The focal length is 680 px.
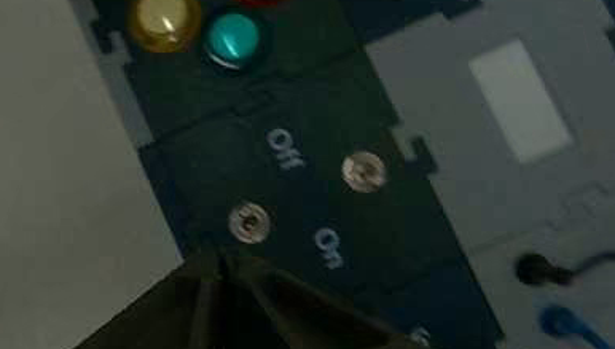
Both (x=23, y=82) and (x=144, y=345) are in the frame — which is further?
(x=23, y=82)

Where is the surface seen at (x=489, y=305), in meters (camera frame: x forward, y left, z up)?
(0.300, -0.073, -0.054)

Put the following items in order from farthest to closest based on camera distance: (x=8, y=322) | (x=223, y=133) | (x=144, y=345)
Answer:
1. (x=8, y=322)
2. (x=223, y=133)
3. (x=144, y=345)

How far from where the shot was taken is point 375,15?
0.301 m

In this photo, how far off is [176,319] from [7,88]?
12.32 inches

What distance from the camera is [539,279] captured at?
0.981 ft

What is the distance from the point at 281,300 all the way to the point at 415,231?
195 millimetres

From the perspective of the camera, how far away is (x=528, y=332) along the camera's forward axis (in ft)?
0.984

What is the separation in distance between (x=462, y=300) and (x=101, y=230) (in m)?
0.191

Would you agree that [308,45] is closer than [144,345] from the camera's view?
No

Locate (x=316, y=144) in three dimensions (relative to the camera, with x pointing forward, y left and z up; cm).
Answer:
(29.7, -0.2, 1.3)

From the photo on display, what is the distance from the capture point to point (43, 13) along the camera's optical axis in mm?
365

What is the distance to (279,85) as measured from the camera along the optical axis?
0.296 metres

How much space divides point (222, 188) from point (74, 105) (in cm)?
12.7

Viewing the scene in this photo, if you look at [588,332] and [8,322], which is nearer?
[588,332]

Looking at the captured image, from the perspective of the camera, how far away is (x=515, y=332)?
0.983 feet

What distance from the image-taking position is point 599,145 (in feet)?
1.009

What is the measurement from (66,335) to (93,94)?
0.448 ft

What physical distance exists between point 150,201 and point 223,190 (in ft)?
0.297

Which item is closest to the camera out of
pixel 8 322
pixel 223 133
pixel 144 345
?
pixel 144 345

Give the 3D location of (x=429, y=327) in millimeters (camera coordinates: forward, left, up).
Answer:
(297, -48, -63)

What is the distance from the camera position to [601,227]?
305 millimetres

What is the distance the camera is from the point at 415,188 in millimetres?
300
